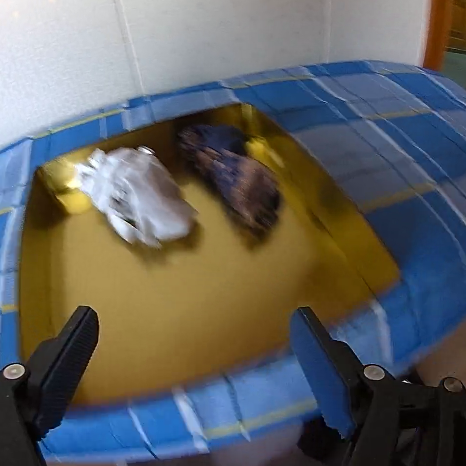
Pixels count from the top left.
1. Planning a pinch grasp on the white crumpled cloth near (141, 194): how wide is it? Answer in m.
About 0.076 meters across.
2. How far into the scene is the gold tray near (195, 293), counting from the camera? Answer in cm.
It's about 25.2 centimeters away.
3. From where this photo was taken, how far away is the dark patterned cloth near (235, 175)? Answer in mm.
I'd estimate 266 millimeters.
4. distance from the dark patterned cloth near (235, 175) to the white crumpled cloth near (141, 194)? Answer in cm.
Estimated: 8.5 centimeters.
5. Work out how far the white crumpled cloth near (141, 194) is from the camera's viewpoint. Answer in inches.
10.5 inches or so.
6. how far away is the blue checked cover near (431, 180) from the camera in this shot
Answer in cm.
Its depth is about 27.3 centimeters.
